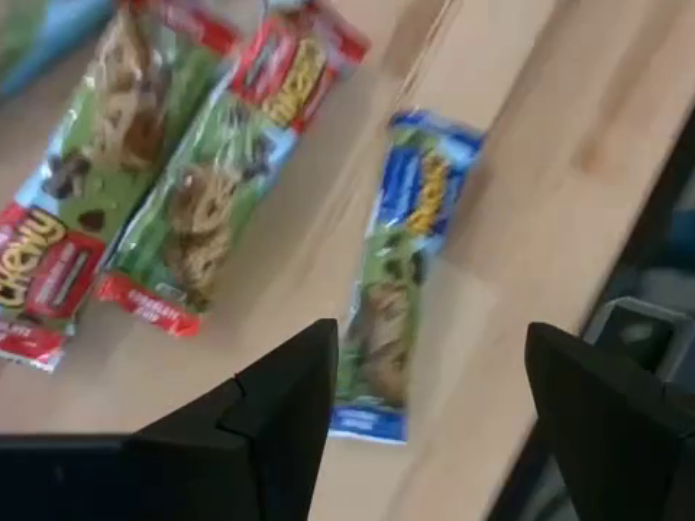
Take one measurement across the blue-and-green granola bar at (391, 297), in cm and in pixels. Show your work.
Real size: about 13.3 cm
Edges: (356, 436), (439, 116)
Size in the image = sqrt((439 - 356)^2 + (436 - 116)^2) = 331 px
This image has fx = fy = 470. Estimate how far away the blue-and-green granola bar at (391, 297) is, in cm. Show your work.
Depth = focal length * real size / size in the image = 470 * 13.3 / 331 = 18.9 cm
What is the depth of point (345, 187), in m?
0.19
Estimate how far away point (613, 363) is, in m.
0.08
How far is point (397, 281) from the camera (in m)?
0.18
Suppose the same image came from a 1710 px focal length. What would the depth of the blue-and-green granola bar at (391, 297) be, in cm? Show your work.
Depth = focal length * real size / size in the image = 1710 * 13.3 / 331 = 68.7 cm
